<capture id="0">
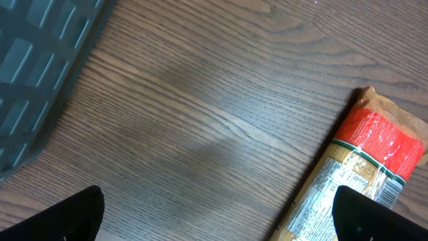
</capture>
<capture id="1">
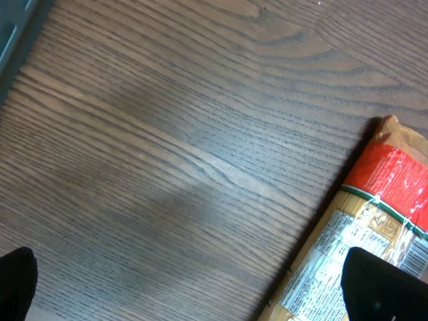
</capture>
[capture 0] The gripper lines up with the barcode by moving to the right.
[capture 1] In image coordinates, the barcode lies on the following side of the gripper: right.
